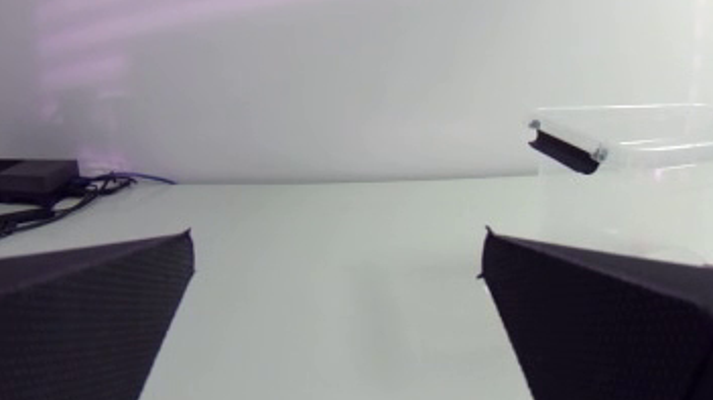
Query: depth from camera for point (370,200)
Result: Around 28.4 inches.
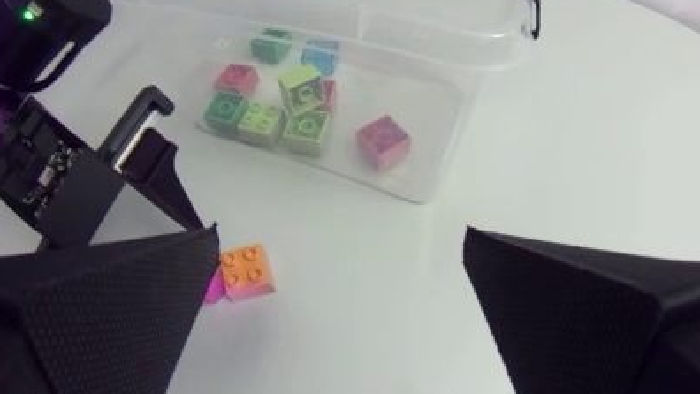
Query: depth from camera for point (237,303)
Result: Around 10.8 inches.
